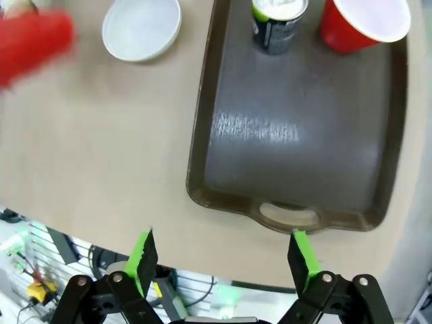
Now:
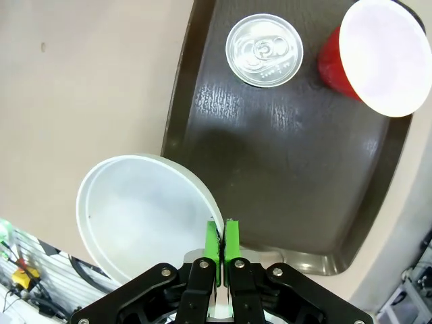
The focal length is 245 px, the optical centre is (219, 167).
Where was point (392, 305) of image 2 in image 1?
[421, 310]
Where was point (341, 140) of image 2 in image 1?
[353, 92]
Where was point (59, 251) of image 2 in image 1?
[78, 257]
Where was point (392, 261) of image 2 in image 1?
[416, 264]
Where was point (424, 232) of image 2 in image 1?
out of view
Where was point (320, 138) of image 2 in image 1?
[335, 91]
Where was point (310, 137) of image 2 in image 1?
[326, 90]
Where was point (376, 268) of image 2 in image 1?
[401, 272]
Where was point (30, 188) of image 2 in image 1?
[56, 174]
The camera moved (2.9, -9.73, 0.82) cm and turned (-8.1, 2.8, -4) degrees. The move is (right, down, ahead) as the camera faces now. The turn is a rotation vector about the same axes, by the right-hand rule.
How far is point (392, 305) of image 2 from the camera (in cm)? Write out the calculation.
Same point in image 1: (421, 310)
Lens distortion: too large to triangulate
Depth by eye ≈ 155.4 cm
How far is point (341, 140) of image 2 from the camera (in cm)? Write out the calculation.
Same point in image 1: (353, 92)
Lens distortion: too large to triangulate
Depth by eye ≈ 27.3 cm
